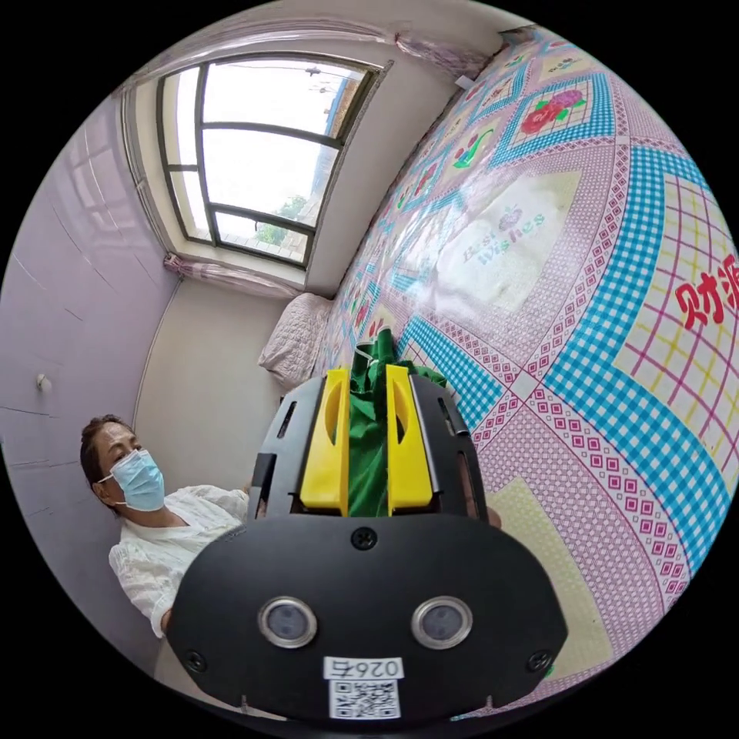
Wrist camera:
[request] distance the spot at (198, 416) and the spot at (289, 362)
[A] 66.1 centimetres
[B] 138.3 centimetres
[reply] B
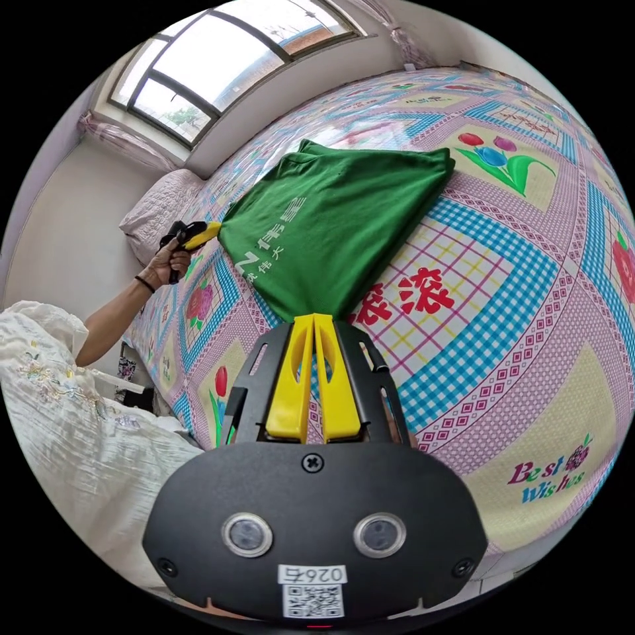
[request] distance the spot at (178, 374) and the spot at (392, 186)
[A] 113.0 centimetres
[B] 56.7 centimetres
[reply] B
